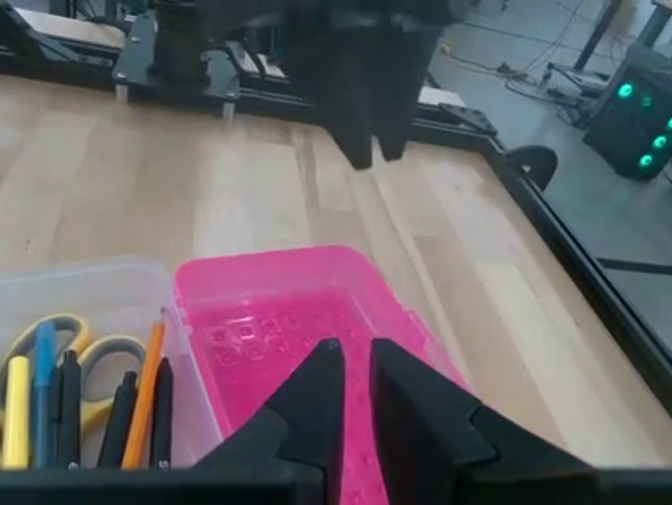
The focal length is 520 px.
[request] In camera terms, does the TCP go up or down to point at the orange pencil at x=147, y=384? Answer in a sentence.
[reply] In the wrist camera image, pointing straight at the orange pencil at x=147, y=384 requires the gripper to move down.
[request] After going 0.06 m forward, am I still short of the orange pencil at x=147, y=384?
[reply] Yes.
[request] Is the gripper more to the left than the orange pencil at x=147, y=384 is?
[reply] No.
